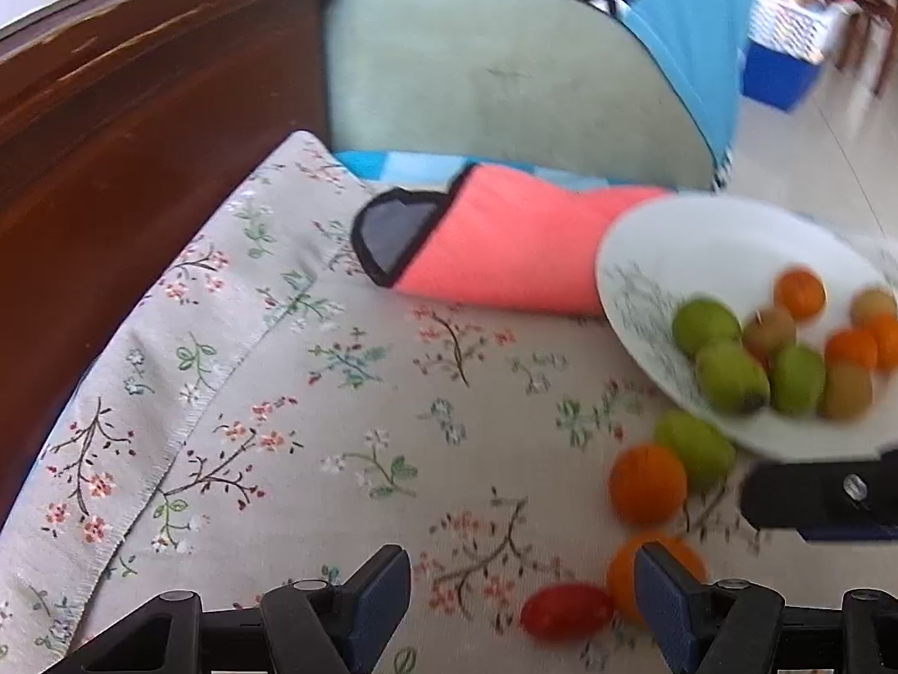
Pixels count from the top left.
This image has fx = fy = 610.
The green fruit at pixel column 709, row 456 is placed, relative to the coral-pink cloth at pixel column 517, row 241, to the right in this shot.
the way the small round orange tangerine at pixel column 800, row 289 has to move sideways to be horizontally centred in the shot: left.
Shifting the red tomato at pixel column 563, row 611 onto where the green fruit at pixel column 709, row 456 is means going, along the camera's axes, 5.9 cm right, 4.8 cm up and 3.7 cm forward.
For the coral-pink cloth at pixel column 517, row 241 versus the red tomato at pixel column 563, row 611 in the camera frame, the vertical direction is up.
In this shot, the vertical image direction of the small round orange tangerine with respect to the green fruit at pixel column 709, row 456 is up.
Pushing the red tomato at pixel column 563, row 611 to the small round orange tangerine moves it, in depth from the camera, farther
